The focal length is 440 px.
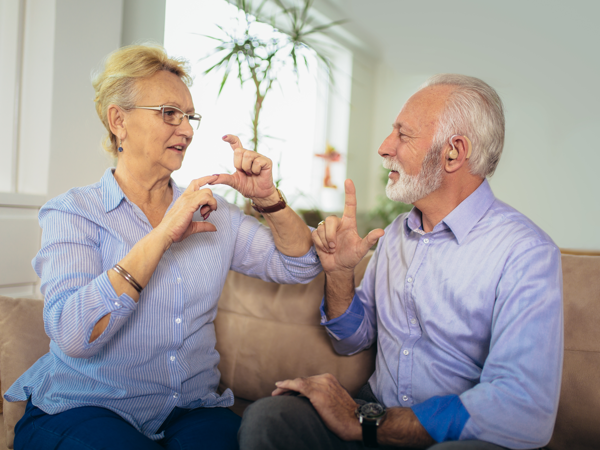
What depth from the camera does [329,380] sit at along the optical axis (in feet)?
3.64

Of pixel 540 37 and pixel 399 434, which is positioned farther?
pixel 540 37

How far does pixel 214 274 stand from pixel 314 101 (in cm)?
426

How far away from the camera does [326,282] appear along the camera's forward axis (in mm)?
1372

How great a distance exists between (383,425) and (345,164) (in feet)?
15.3

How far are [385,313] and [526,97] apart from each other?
4174 millimetres

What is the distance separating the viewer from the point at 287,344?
158 cm

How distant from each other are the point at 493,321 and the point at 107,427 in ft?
3.12

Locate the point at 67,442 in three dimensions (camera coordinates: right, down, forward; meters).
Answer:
(-0.54, 0.51, 1.03)

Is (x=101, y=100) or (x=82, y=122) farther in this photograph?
(x=82, y=122)

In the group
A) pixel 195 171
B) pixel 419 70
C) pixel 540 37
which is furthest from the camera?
pixel 419 70

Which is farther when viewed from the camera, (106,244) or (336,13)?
(336,13)

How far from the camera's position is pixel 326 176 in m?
5.29

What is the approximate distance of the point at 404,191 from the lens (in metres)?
1.26

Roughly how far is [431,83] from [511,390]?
0.85 metres

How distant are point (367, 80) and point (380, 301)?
4910mm

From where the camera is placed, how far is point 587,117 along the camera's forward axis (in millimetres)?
4199

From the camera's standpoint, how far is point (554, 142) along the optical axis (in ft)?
14.5

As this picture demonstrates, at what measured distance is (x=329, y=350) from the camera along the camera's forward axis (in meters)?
1.54

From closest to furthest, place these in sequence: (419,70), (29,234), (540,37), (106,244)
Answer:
1. (106,244)
2. (29,234)
3. (540,37)
4. (419,70)

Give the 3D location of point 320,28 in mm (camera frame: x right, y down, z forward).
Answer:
(117, -1134, 2540)

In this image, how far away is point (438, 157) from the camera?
1222 millimetres

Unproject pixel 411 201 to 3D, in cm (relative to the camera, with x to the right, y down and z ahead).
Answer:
(32, -7, 127)
